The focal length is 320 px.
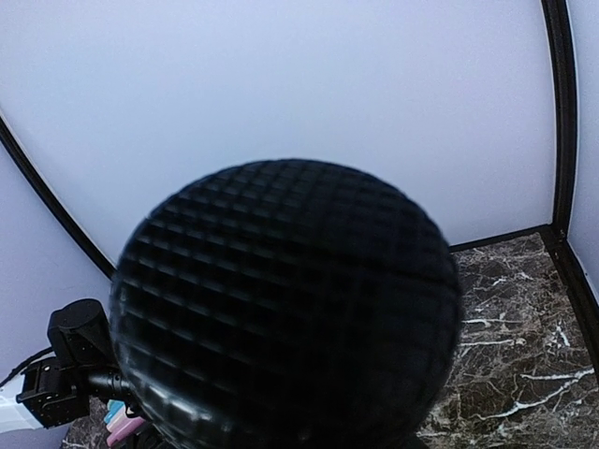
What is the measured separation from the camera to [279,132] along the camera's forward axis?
1.738 feet

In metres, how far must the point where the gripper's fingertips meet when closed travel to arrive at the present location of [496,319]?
0.473

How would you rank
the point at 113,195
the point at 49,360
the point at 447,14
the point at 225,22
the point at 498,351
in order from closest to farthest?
the point at 49,360 → the point at 447,14 → the point at 498,351 → the point at 225,22 → the point at 113,195

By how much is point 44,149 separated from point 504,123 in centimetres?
102.6

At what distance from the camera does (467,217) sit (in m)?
0.552

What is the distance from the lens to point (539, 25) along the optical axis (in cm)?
31.1

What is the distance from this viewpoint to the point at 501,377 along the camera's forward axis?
35.2 centimetres

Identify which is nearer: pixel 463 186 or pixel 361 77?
pixel 361 77

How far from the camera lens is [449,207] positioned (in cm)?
54.9

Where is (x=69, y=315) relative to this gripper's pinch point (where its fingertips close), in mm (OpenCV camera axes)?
(-236, 44, 183)

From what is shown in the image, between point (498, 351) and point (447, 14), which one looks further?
point (498, 351)

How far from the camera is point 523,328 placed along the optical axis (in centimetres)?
38.6

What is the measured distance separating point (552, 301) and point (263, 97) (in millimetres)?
582

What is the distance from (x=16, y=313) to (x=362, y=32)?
990 mm

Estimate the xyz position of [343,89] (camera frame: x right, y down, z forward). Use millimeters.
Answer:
(80, -210, 461)

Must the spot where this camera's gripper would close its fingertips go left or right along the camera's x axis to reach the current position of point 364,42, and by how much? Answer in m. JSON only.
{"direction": "right", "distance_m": 0.107}

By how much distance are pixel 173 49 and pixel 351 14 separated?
294 millimetres

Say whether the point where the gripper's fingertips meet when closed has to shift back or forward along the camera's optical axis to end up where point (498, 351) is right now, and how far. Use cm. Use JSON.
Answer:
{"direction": "forward", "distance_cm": 29.0}

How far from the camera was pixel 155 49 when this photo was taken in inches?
18.22

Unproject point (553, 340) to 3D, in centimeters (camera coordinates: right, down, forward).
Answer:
(38.9, 17.1, 34.3)

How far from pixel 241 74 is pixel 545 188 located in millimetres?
586

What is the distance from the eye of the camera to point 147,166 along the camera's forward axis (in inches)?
24.74

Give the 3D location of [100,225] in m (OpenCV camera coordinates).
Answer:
(-0.536, 0.002, 0.796)

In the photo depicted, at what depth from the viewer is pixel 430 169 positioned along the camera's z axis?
0.512 meters

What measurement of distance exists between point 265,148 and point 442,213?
35.0 centimetres

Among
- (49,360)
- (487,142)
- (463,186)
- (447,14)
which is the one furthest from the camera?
(463,186)

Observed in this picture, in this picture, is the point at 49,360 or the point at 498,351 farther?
the point at 498,351
